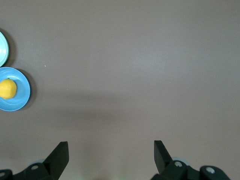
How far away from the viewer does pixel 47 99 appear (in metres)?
0.670

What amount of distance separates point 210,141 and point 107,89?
20.80 inches

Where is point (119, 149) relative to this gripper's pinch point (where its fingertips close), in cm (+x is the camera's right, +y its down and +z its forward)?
(0.5, 22.0, 52.4)

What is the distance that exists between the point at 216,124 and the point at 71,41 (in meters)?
0.748

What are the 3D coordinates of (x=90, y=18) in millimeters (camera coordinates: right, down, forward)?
(-134, -308, 620)

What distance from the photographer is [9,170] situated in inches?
3.96

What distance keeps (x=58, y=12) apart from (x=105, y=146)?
637 millimetres

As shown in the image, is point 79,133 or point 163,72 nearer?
point 163,72

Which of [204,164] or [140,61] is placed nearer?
[140,61]

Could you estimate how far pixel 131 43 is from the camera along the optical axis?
2.052 ft

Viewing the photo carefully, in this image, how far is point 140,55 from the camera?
63.1cm

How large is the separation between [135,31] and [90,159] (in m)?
0.630

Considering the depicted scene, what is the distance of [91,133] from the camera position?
0.683 metres

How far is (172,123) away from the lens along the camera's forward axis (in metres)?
0.662

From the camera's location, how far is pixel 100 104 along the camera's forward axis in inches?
26.13

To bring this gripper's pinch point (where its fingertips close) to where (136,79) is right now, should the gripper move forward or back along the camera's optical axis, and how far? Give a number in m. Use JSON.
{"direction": "forward", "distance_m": 0.480}

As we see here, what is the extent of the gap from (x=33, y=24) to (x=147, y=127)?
26.96 inches

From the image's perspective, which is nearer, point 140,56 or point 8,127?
point 140,56

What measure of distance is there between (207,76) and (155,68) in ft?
0.762

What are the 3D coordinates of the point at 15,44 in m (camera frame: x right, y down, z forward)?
(-0.474, -0.209, 0.644)

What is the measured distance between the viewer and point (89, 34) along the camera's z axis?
2.059 ft

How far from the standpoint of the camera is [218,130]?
658mm

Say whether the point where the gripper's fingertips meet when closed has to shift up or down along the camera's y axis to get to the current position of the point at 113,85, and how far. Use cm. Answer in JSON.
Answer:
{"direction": "up", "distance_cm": 8.3}

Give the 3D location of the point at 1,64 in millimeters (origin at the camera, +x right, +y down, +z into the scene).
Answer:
(-532, -118, 639)

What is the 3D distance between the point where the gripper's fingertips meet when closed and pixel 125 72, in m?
0.499
